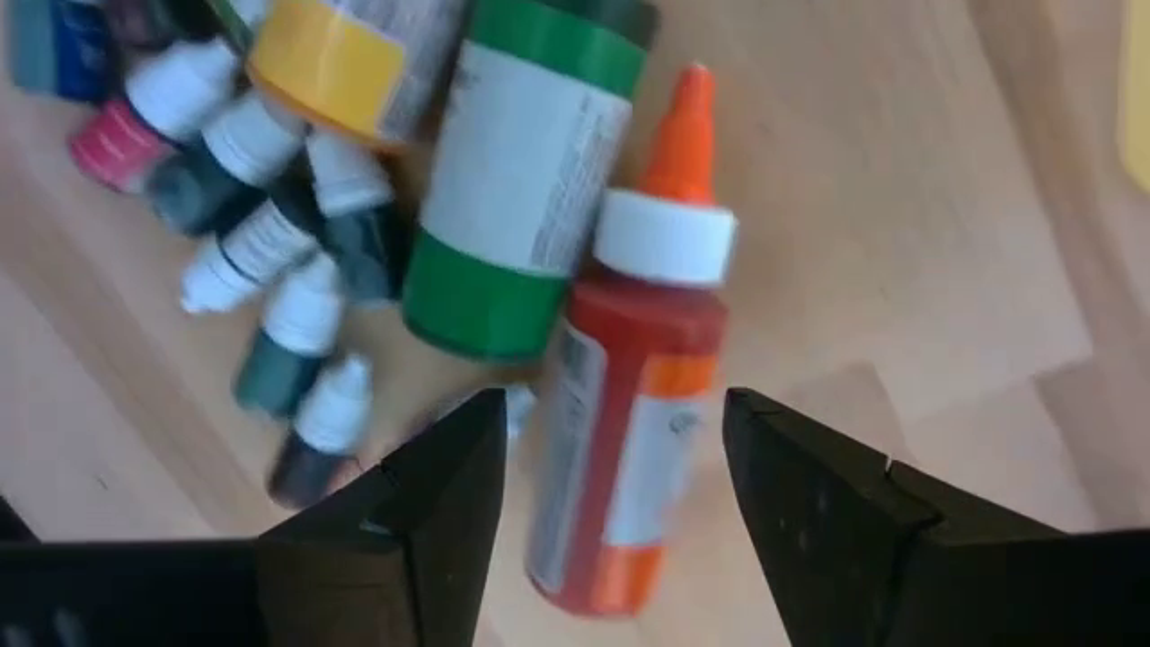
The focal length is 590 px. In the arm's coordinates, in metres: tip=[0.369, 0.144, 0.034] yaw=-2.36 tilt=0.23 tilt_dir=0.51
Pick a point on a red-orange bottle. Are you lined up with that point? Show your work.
Red-orange bottle: at (628, 396)
Where the gripper would land: (633, 399)
Offset right in the image: about -0.001 m
Offset up in the image: about 0.001 m
Image right, in the arm's axes = (cos(yaw), sin(yaw)) = (cos(-2.36), sin(-2.36)) = (-0.710, -0.704)
Image up, in the arm's axes = (-sin(yaw), cos(yaw)) = (0.704, -0.710)
Move = offset right * image right + offset up * image up = -0.001 * (-0.710, -0.704) + 0.001 * (0.704, -0.710) = (0.001, 0.000) m
Goal = tip + move = (0.369, 0.144) + (0.001, 0.000) = (0.370, 0.144) m
Length of the move = sqrt(0.001^2 + 0.000^2) = 0.001 m
Lined up (within 0.02 m)? 0.001 < 0.02, so yes
